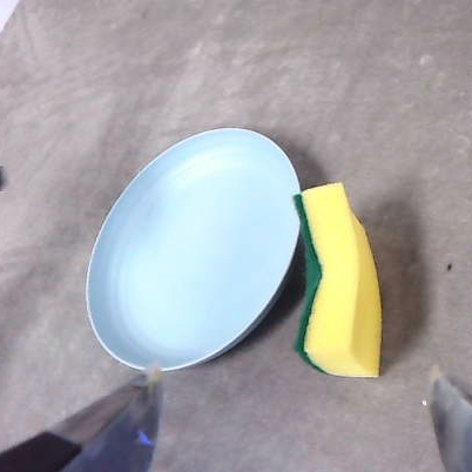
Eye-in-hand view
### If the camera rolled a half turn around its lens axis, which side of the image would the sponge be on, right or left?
left

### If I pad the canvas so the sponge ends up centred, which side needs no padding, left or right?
left

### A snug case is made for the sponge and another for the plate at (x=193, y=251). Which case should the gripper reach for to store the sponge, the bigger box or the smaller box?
the smaller box

